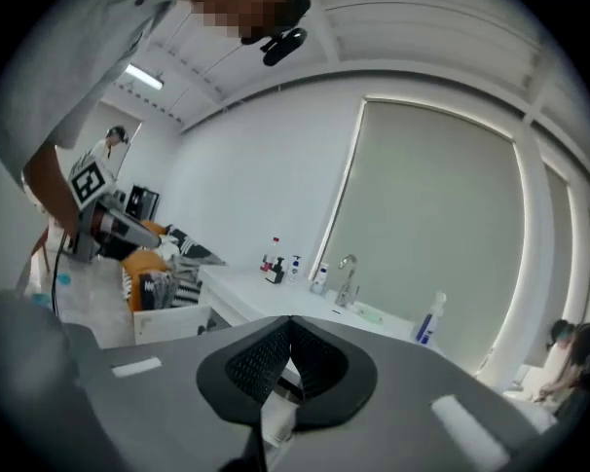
Is point (406,245) farther from the camera than point (183,173)? (yes/no)
Answer:
No
What's the depth to point (187,295)?
Answer:
76 cm
How far is it from point (200,128) over to point (183,173)?
Answer:
103 cm
